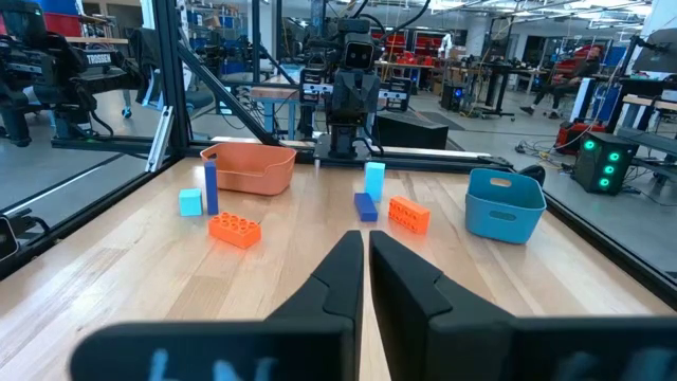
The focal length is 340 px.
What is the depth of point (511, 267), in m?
0.418
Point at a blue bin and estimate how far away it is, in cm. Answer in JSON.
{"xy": [499, 223], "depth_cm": 46.4}
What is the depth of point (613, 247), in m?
0.448
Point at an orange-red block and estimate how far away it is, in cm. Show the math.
Location: (407, 212)
Edges: (389, 204), (428, 224)
Size in pixels = sqrt((428 - 389)**2 + (224 - 204)**2) = 44 px
Physical size ~ 6.5 cm
Distance = focal length * physical size / size in pixels = 340 * 6.5 / 44 = 50.2 cm
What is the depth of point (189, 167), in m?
0.687
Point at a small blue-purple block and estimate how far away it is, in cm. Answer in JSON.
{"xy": [365, 206], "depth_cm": 53.2}
